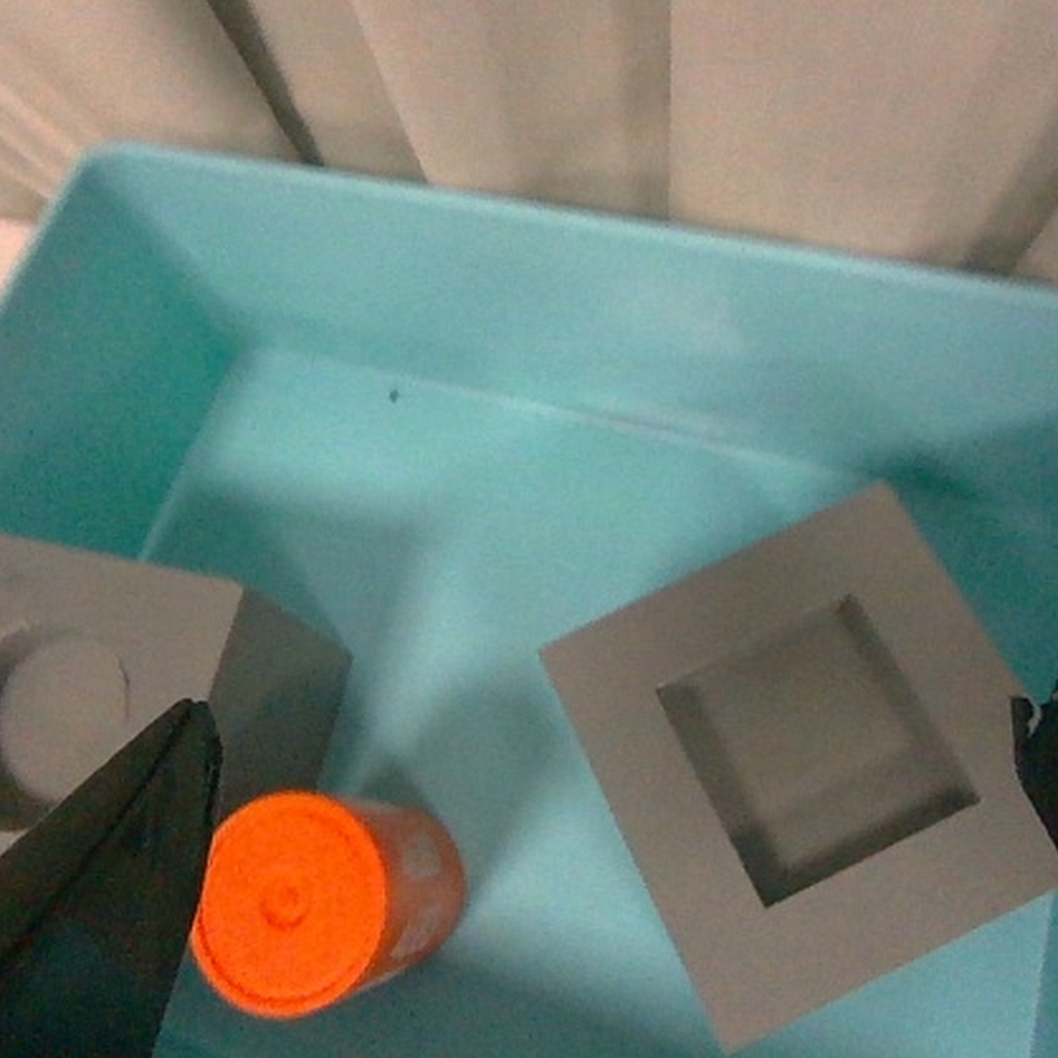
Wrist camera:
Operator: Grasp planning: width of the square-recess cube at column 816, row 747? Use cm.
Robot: 8.8 centimeters
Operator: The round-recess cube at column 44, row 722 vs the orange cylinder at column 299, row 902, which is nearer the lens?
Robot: The orange cylinder
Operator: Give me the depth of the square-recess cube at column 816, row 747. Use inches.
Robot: 8.6 inches
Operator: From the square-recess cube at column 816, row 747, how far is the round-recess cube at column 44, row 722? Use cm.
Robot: 19.3 centimeters
